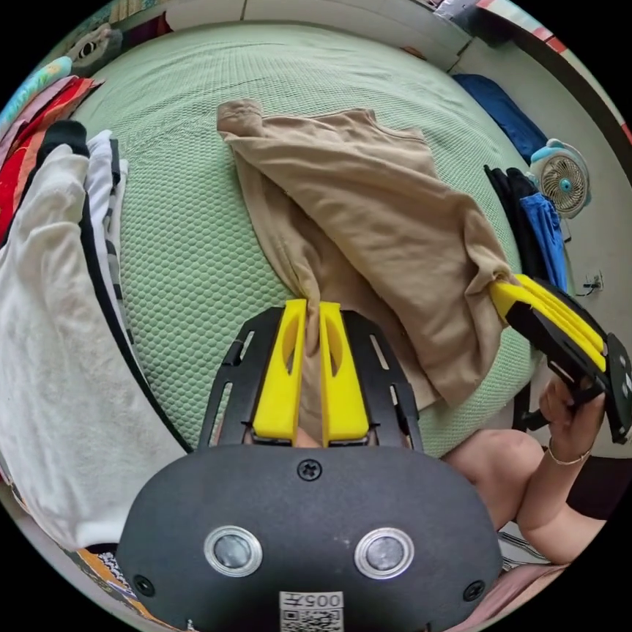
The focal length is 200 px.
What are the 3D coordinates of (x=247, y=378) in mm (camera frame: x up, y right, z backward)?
(-25, -27, -78)

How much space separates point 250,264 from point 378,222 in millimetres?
136

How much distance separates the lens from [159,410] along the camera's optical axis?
12.6 cm

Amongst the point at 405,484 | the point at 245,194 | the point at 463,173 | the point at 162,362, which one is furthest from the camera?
the point at 463,173

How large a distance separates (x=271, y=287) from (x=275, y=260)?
2.9 cm

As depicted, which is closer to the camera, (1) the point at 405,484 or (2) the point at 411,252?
(1) the point at 405,484

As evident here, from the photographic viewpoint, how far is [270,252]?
20.4 cm

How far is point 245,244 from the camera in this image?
0.197m

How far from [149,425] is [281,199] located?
0.827 ft

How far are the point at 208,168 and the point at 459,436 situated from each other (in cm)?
54.6

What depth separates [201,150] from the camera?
0.620 ft

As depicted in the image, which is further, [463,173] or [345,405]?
[463,173]

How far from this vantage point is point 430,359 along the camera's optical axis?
0.227 m

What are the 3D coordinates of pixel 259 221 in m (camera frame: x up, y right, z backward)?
(0.101, -0.061, -0.203)

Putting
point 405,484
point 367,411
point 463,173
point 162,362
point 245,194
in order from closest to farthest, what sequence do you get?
point 405,484
point 367,411
point 162,362
point 245,194
point 463,173

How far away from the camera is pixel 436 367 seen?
23.2 cm

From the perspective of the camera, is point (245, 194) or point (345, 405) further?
point (245, 194)

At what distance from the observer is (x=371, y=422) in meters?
0.065

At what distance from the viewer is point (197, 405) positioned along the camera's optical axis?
179 millimetres

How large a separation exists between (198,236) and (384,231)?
0.193 meters

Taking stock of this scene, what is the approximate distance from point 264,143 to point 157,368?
0.260 metres

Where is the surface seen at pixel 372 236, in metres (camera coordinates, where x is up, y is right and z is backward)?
(0.080, 0.057, -0.194)

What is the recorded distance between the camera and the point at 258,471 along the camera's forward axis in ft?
0.150
